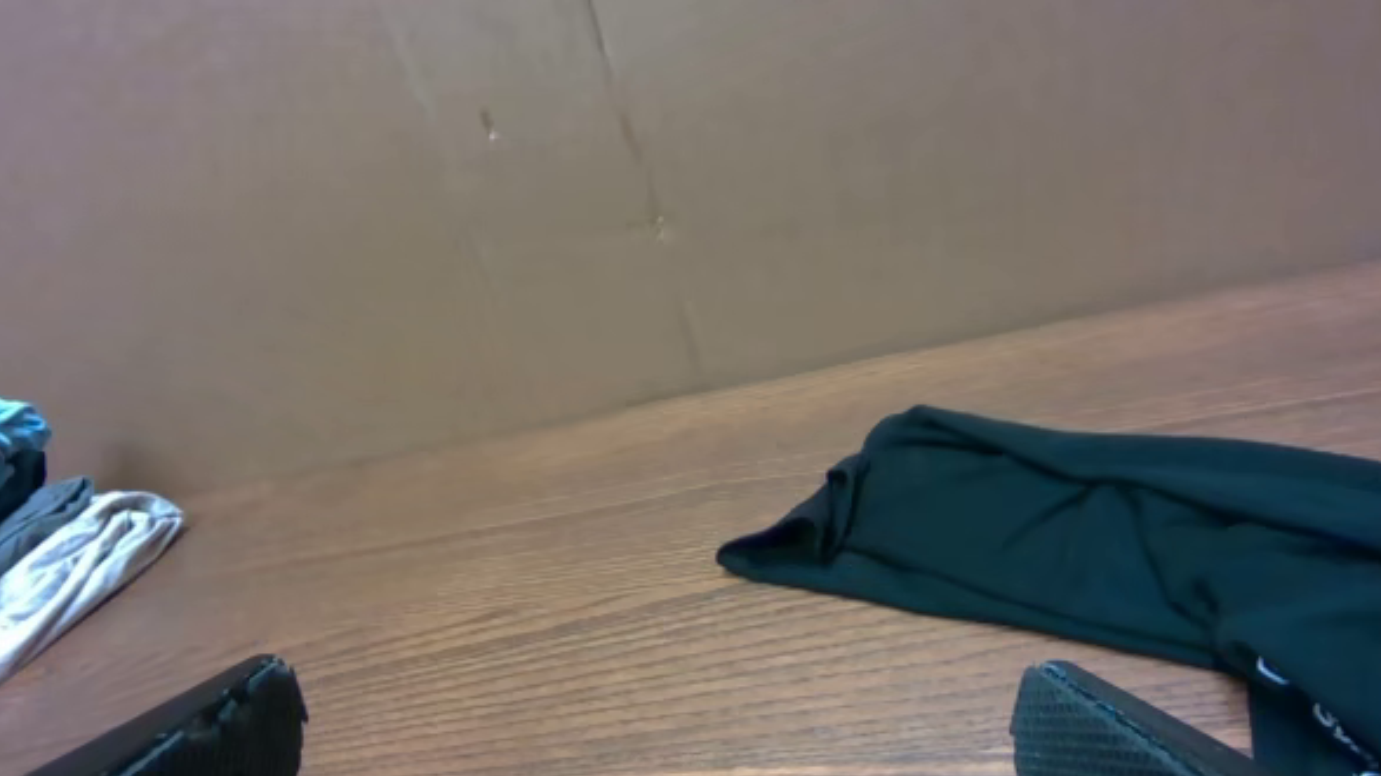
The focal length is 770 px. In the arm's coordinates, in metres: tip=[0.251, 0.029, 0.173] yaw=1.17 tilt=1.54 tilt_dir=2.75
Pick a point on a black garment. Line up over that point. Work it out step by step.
Black garment: pixel (1198, 551)
Where the gripper would land: below the image
Gap right in the image ≈ 0.182 m
Gap up in the image ≈ 0.188 m
Image right, in the arm's axes = (cos(yaw), sin(yaw)) = (cos(1.17), sin(1.17)) = (0.390, 0.921)
Image up, in the arm's axes = (-sin(yaw), cos(yaw)) = (-0.921, 0.390)
Move = gap right × image right + gap up × image up = 0.182 × (0.390, 0.921) + 0.188 × (-0.921, 0.390) = (-0.102, 0.241) m
Goal = tip + move = (0.251, 0.029) + (-0.102, 0.241) = (0.149, 0.270) m
Distance to move = √((-0.102)² + 0.241²) = 0.262 m
Lined up before moving (within 0.02 m)? 0.262 ≥ 0.02, so no
